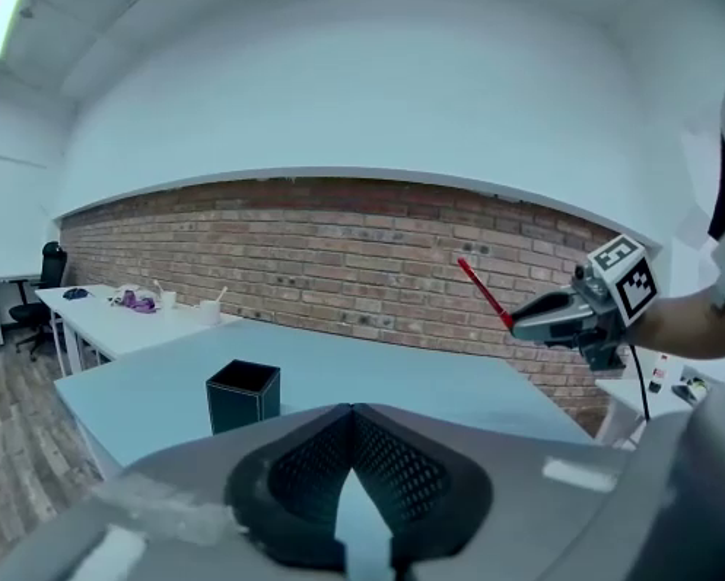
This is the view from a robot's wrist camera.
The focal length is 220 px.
Question: Estimate the distance from the camera to pixel 148,371. No need to be exact.
Answer: About 376 mm

Question: Camera distance of pixel 503,286? No need to be exact.
Answer: About 833 mm

Question: i need the depth for pixel 521,425
No need to be exact.
Answer: About 408 mm

Question: How far does the camera sit from pixel 365,89? No need to be exact.
Answer: About 689 mm

